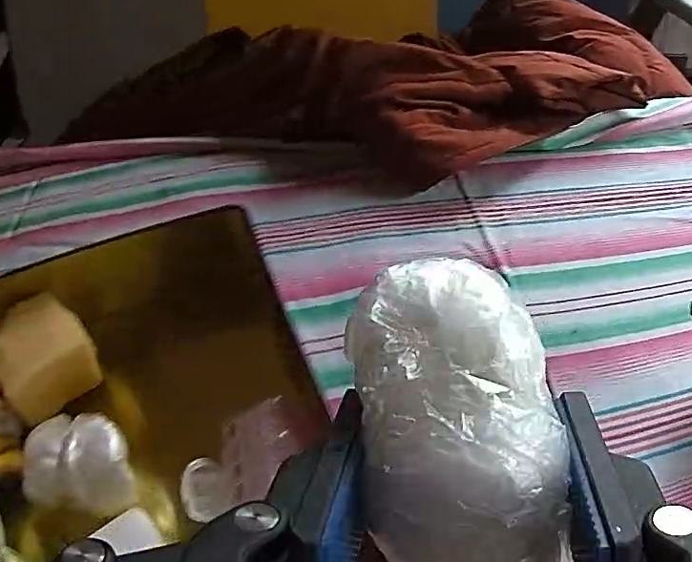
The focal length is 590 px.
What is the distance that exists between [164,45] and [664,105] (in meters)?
0.771

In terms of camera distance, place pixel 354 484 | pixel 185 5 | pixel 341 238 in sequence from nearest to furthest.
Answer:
pixel 354 484 → pixel 341 238 → pixel 185 5

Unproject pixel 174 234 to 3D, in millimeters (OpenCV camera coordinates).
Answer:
(-97, -25, 320)

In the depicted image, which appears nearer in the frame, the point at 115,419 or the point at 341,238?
the point at 115,419

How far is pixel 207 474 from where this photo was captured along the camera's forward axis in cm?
23.8

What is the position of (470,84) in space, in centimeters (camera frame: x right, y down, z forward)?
(9.2, -15.1, 42.5)

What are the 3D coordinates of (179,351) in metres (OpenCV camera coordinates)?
(-0.094, 0.039, 0.319)

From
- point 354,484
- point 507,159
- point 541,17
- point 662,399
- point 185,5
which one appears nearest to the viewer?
point 354,484

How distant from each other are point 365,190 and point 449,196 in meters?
0.059

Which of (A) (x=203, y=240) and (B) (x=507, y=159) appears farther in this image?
(B) (x=507, y=159)

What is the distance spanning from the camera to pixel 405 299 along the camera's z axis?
0.367ft

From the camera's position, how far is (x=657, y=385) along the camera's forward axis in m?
0.278

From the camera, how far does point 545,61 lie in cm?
46.0

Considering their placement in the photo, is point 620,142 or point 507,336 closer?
point 507,336

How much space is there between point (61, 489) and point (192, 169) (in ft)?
0.902

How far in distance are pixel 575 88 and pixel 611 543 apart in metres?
0.435

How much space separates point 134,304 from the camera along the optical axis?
341mm

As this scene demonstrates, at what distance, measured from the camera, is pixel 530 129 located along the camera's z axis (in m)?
0.428

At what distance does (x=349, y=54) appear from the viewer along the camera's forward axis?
0.415 m

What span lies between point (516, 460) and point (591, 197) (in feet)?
1.147

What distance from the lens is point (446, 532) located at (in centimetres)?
9.4

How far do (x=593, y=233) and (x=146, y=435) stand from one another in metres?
0.304

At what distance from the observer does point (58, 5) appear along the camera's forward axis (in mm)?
830
